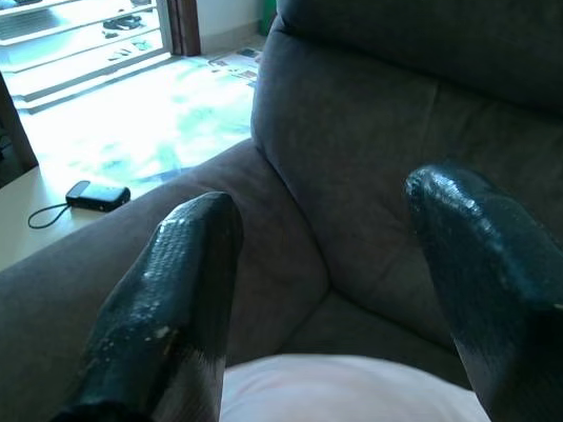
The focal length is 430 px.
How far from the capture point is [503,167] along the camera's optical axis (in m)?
0.474

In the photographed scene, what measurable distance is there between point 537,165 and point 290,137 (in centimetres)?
31.0

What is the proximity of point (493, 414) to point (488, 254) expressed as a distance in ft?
0.089

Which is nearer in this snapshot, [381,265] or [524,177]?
[524,177]

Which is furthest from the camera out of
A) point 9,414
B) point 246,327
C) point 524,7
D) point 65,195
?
point 65,195

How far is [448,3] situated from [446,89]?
0.307 feet

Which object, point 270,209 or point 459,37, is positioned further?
point 270,209

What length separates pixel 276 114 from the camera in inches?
24.58

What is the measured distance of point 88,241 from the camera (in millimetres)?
521

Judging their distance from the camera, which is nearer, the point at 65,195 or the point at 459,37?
the point at 459,37

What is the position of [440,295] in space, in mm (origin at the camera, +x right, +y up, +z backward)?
(32, -17, -86)

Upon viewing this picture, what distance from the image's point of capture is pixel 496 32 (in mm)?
437

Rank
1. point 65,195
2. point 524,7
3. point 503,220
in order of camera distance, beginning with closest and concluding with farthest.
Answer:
point 503,220
point 524,7
point 65,195

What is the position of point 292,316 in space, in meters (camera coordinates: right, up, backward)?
(0.012, -0.135, -0.546)

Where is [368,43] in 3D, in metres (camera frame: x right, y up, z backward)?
(0.108, 0.210, -0.532)

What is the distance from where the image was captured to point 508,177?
473 millimetres

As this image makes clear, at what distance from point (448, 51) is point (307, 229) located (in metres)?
0.286

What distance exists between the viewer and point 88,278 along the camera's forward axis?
470 mm

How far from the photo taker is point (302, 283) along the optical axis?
56.7cm

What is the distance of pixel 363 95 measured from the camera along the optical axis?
544mm

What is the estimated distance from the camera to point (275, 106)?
62.3cm

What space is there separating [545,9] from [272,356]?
0.467 meters

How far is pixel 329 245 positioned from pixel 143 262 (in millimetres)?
543
